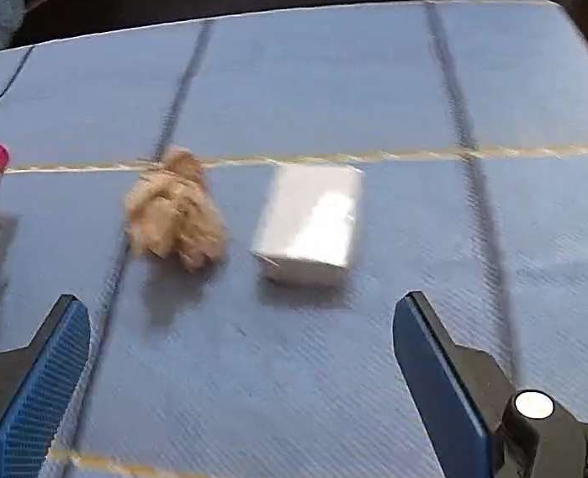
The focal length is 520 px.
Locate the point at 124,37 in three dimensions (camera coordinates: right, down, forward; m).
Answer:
(-0.132, -0.157, 0.368)

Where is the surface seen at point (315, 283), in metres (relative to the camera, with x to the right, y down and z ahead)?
(0.009, 0.018, 0.213)

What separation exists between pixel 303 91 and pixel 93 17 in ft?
1.94

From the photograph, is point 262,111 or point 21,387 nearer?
point 21,387

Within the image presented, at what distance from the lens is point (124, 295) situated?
0.22m

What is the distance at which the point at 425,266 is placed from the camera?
21.1 centimetres

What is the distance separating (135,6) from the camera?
70.0 centimetres

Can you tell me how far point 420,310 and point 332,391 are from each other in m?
0.09

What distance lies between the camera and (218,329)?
0.21 metres

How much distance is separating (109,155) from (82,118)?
0.05m

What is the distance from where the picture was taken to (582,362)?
17.4cm

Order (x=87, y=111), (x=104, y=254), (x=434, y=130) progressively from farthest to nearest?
(x=87, y=111) → (x=434, y=130) → (x=104, y=254)

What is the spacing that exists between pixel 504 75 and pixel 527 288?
0.14 meters

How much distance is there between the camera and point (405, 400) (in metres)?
0.18

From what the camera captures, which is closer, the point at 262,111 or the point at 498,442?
the point at 498,442

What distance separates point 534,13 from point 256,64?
0.672 ft

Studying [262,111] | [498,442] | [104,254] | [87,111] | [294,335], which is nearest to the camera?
[498,442]

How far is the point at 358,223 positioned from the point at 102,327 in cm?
12.2

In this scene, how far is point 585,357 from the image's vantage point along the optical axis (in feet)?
0.57

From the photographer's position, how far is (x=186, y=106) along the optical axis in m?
0.30

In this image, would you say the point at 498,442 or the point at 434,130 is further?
the point at 434,130

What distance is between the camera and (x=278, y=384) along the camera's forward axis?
0.19 m

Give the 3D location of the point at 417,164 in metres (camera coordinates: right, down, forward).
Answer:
(0.061, -0.035, 0.247)
